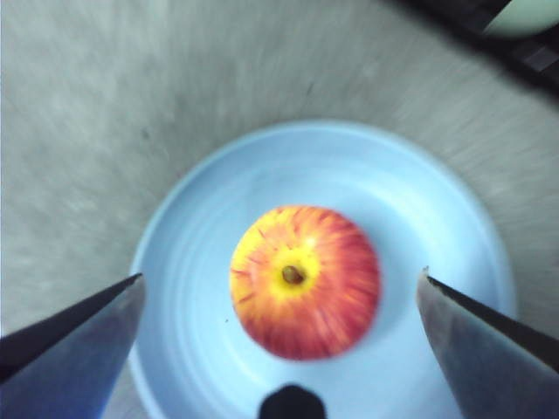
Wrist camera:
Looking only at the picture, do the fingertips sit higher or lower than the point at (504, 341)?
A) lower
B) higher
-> B)
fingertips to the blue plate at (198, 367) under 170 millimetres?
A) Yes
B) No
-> A)
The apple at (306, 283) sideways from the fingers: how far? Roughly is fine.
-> 9 millimetres to the right.
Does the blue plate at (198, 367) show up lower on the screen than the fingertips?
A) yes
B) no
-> A)
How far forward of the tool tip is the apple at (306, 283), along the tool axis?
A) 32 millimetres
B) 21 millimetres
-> A)
